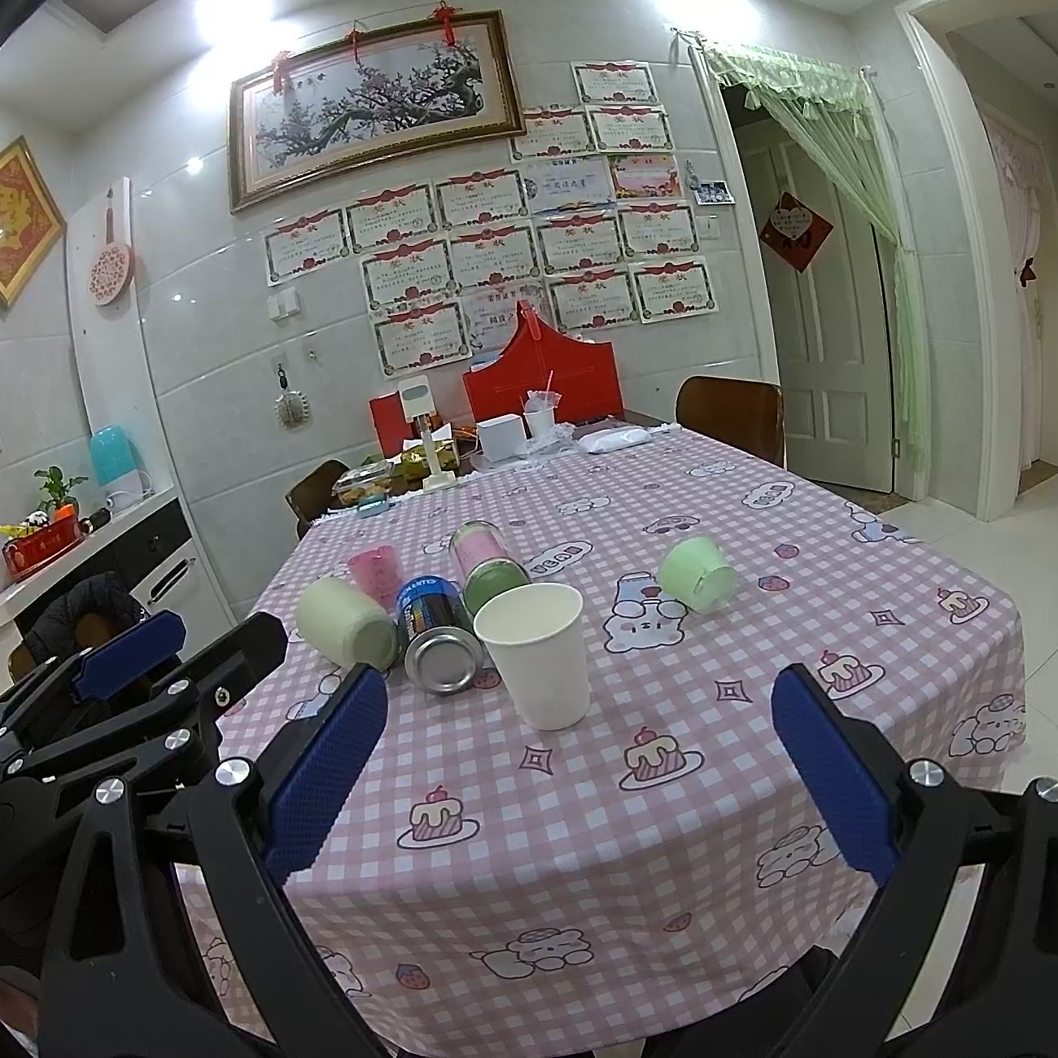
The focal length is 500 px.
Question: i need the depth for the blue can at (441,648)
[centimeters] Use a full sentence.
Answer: Relative to the camera, the blue can at (441,648) sits at a depth of 37.2 centimeters.

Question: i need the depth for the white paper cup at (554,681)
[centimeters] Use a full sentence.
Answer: Relative to the camera, the white paper cup at (554,681) sits at a depth of 31.6 centimeters.

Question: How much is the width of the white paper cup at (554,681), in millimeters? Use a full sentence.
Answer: The real-world width of the white paper cup at (554,681) is close to 61 millimeters.

